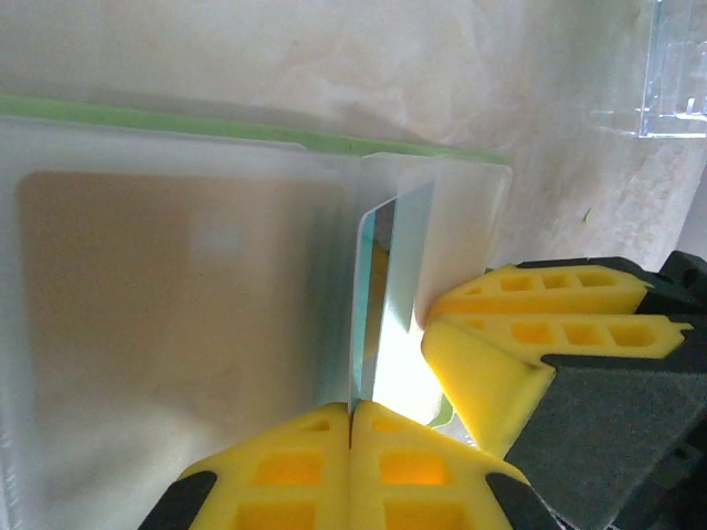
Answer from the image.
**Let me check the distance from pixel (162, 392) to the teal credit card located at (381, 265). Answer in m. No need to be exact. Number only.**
0.06

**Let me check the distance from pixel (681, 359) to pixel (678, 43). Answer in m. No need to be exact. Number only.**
0.22

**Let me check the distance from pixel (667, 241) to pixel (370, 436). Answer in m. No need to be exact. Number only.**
0.51

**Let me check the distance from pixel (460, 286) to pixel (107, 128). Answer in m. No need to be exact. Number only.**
0.11

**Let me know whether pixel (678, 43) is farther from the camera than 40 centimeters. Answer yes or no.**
No

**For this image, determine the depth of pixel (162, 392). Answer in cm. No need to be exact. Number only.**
8

